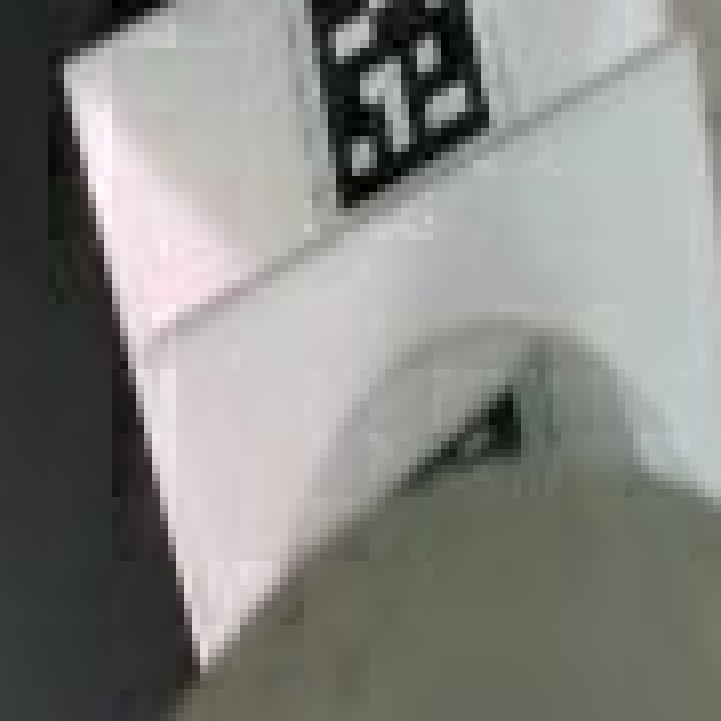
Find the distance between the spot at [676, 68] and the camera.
Roughly 12.0 centimetres
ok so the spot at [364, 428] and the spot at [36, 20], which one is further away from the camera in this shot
The spot at [36, 20]
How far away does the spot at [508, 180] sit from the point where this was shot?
Roughly 12.4 centimetres
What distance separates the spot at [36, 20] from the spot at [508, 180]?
Roughly 8.4 centimetres
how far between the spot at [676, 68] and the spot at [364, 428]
Roughly 3.6 centimetres
